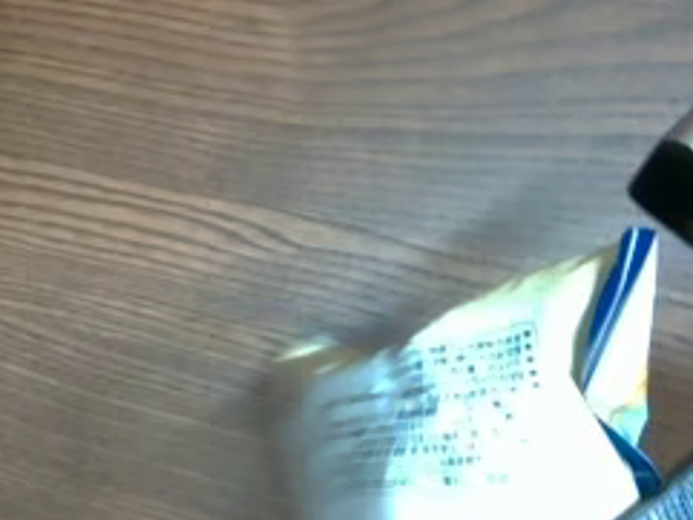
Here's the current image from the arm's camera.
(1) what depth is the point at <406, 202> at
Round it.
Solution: 43cm
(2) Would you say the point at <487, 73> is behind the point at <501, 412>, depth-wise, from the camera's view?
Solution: yes
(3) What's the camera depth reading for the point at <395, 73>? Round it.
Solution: 44cm
